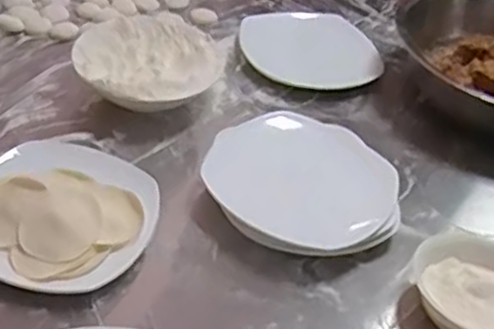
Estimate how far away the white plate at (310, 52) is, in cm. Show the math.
Edge pixels: (239, 49), (380, 55)
Actual span: about 18.8 cm
Span in pixels = sqrt((380 - 239)^2 + (55 - 49)^2) = 141 px
Focal length: about 690 px
Distance from the camera = focal length * actual span / span in pixels = 690 * 18.8 / 141 = 92.0 cm
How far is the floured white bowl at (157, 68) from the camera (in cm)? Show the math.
Edge pixels: (74, 69), (224, 56)
Actual span: about 17.7 cm
Span in pixels = sqrt((224 - 74)^2 + (69 - 56)^2) = 151 px
Distance from the camera = focal length * actual span / span in pixels = 690 * 17.7 / 151 = 80.9 cm
